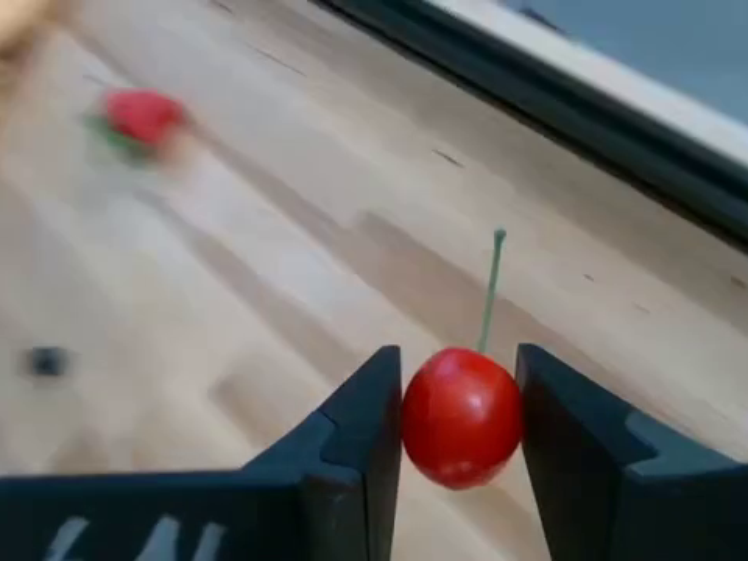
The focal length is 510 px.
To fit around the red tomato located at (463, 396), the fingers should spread 2.2 cm.
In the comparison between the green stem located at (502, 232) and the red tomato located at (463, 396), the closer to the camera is the red tomato.
